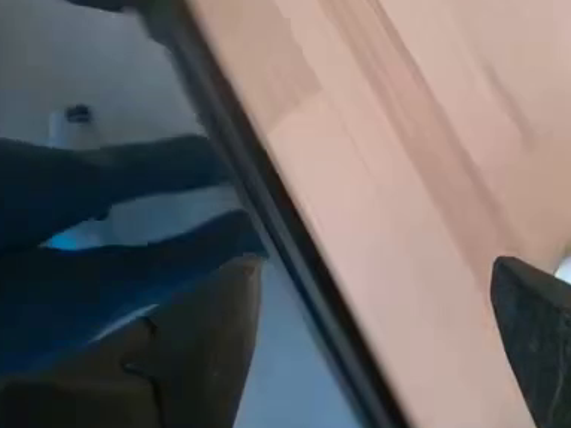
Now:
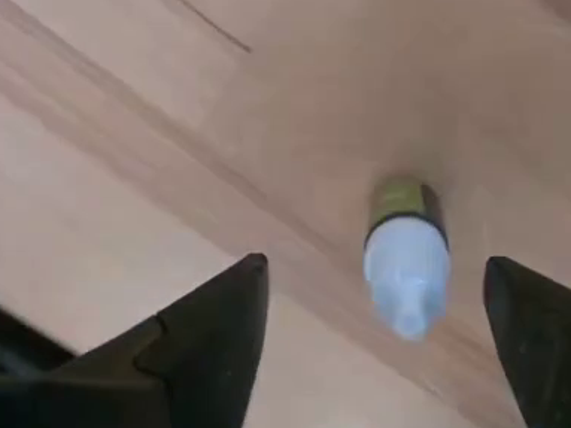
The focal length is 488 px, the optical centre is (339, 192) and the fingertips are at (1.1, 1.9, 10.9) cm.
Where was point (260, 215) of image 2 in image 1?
[491, 230]
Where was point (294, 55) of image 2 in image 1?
[560, 153]
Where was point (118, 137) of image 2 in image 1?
[434, 156]
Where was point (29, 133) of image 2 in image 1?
[385, 133]
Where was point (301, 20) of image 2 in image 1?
out of view
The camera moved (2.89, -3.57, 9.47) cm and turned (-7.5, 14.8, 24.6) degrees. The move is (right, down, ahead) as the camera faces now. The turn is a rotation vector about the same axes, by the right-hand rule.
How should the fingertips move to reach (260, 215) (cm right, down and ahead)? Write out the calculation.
In image 1: (491, 230)
Lens distortion: small
With the camera's turn undone = (491, 230) rotated by (7.5, -14.8, -24.6) degrees = (353, 129)
Parallax in x = 353 - 260 = 93 px
Pixels from centre = 353 - 339 = 14 px
Depth = (focal length * move right - pixels from centre * move ahead) / parallax = (488 * 2.89 - 14 * 9.47) / 93 = (1410.32 - 132.58) / 93 = 1277.74 / 93 = 13.7 cm
Right of the camera = (x - centre x) * depth / focal length = (260 - 339) * 13.7 / 488 = -2.2 cm
Down from the camera = (y - centre y) * depth / focal length = (215 - 192) * 13.7 / 488 = 0.6 cm
From the fingertips = (right, down, depth) - fingertips = (-2.2, 0.6, 13.7) - (1.1, 1.9, 10.9) = (-3.3, -1.3, 2.8) cm
Between the fingers? no
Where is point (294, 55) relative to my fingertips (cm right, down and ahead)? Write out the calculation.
In image 1: (560, 153)
Lens distortion: small
With the camera's turn undone = (560, 153) rotated by (7.5, -14.8, -24.6) degrees = (382, 35)
Parallax in x = 382 - 294 = 88 px
Pixels from centre = 382 - 339 = 43 px
Depth = (focal length * move right - pixels from centre * move ahead) / parallax = (488 * 2.89 - 43 * 9.47) / 88 = (1410.32 - 407.21) / 88 = 1003.11 / 88 = 11.4 cm
Right of the camera = (x - centre x) * depth / focal length = (294 - 339) * 11.4 / 488 = -1.1 cm
Down from the camera = (y - centre y) * depth / focal length = (55 - 192) * 11.4 / 488 = -3.2 cm
From the fingertips = (right, down, depth) - fingertips = (-1.1, -3.2, 11.4) - (1.1, 1.9, 10.9) = (-2.2, -5.1, 0.5) cm
Between the fingers? no
